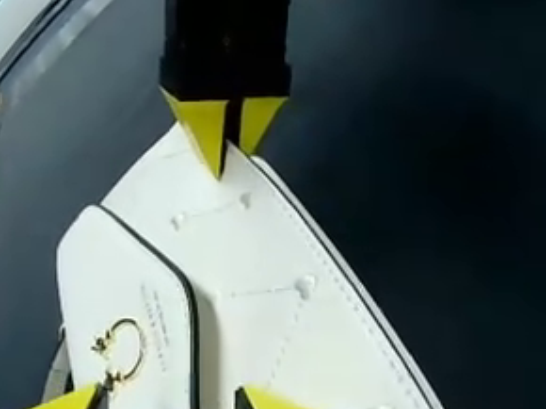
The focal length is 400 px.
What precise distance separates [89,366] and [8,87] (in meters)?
0.910

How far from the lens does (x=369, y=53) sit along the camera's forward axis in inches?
9.79

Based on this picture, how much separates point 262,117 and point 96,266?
0.362ft

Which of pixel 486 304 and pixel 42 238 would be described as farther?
pixel 42 238

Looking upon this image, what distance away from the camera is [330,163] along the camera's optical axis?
22.1 centimetres

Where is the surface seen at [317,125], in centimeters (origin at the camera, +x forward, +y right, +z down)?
(23.9, 2.8, -4.8)

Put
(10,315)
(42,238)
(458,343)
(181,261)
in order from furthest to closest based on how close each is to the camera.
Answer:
(42,238), (10,315), (181,261), (458,343)

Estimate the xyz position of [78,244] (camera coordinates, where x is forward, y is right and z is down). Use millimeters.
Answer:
(206, -110, 21)

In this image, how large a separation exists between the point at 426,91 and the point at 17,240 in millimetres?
403

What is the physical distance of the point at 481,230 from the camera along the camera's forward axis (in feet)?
0.537

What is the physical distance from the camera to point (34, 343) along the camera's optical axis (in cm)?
26.5

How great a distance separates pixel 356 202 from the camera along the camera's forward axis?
0.201m

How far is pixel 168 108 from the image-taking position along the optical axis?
33.1 centimetres

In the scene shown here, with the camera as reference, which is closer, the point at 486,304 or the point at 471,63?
the point at 486,304

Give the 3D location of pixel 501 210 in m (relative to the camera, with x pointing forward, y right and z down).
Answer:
(0.163, 0.107, -0.001)

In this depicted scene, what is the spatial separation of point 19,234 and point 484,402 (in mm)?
435

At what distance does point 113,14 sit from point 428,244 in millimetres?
622

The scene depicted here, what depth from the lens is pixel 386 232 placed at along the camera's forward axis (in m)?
0.185

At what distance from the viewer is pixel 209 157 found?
173 millimetres

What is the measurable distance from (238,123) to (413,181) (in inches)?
3.55

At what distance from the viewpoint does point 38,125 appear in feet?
1.641

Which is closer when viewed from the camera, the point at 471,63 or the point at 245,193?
the point at 245,193

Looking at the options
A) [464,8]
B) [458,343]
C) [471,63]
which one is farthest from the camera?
[464,8]
